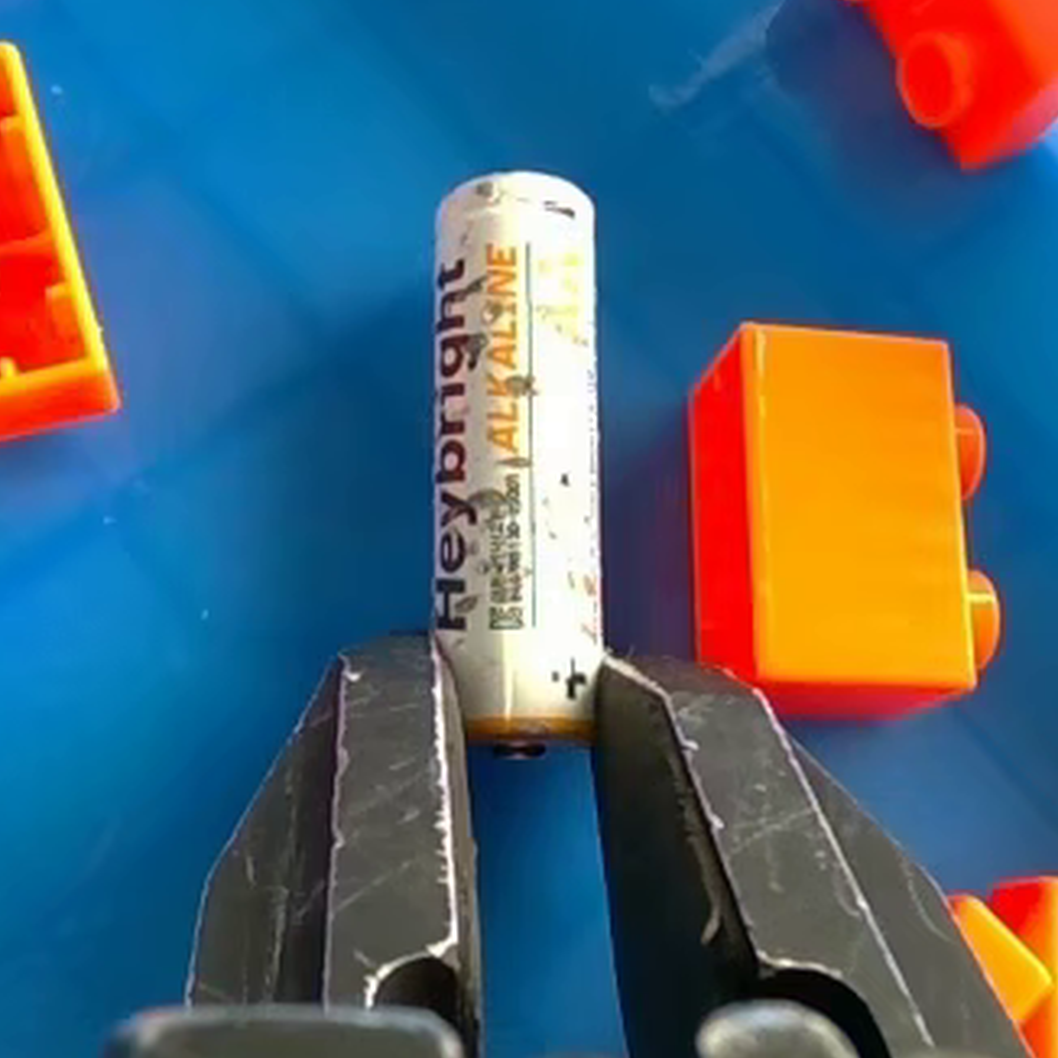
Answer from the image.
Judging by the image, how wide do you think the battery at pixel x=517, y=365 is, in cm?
1.4 centimeters
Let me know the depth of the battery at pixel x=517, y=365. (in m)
0.113 meters
